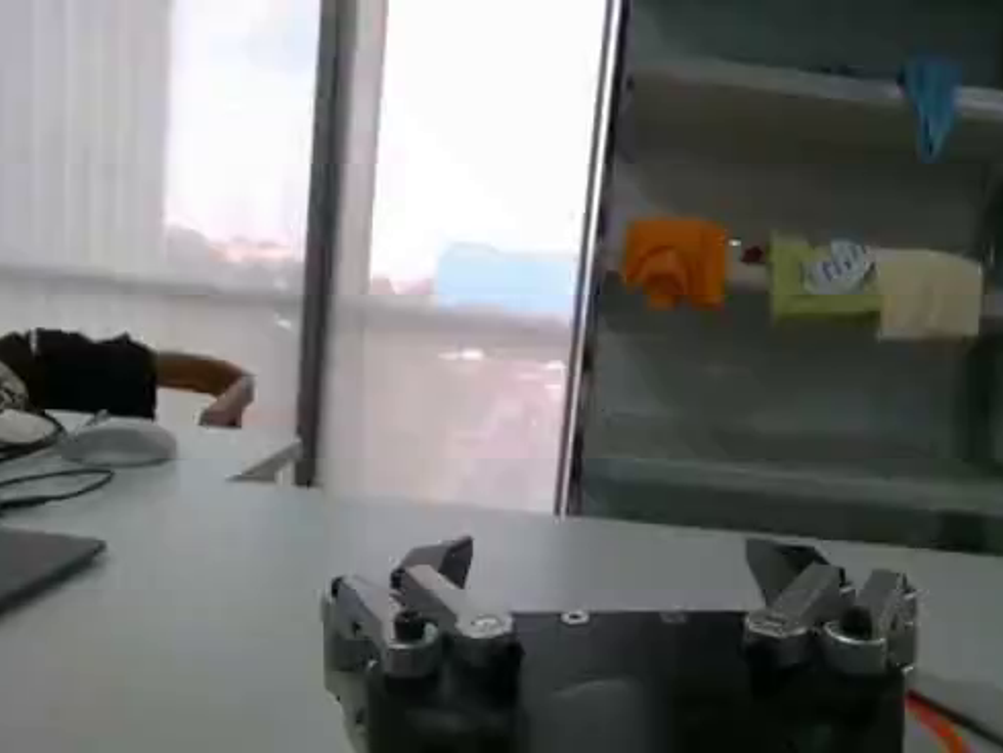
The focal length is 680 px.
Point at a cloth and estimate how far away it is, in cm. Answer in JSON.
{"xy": [676, 244], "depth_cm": 115.6}
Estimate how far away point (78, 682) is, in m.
0.327
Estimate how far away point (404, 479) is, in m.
1.833
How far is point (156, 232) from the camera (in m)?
1.786
